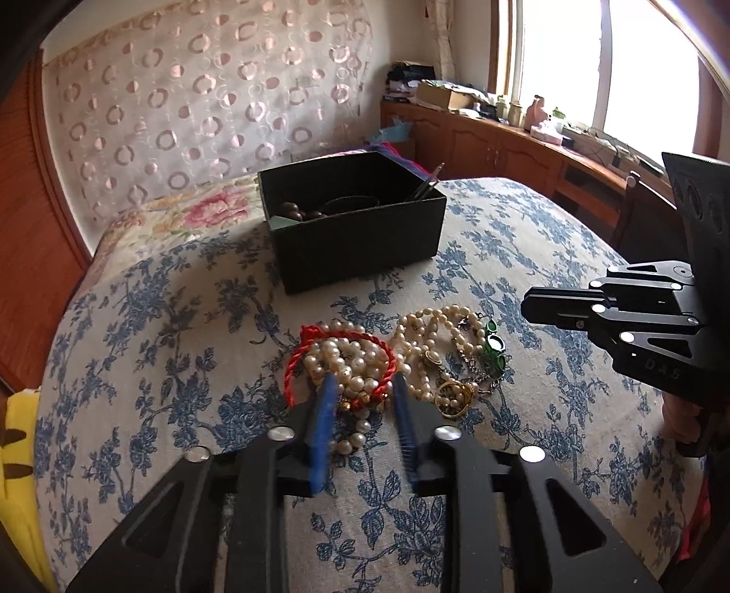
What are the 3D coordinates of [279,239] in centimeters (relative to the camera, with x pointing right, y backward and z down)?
(-5.1, -16.1, -4.3)

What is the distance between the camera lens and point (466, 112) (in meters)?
1.279

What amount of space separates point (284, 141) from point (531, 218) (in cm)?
195.6

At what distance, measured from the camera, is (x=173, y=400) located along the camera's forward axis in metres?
0.140

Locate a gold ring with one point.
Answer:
(452, 395)

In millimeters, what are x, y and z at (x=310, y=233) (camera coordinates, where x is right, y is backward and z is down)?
(-34, -167, -48)

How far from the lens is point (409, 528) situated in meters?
0.100

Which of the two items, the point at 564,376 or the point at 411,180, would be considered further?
the point at 411,180

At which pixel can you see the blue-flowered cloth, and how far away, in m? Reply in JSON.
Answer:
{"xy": [160, 329], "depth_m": 0.178}

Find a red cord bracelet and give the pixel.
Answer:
(340, 361)

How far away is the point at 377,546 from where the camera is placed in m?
0.094

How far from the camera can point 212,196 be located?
1.008m

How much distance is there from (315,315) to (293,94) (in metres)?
2.029

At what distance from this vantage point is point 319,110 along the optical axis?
162.9cm

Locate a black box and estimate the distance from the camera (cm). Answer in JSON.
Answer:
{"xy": [356, 228], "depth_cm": 17.8}

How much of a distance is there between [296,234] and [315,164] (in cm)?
13.0

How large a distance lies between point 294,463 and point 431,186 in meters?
0.204

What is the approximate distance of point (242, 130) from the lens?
1.495 m

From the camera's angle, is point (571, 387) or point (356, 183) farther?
point (356, 183)

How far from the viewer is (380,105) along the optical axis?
1786 millimetres
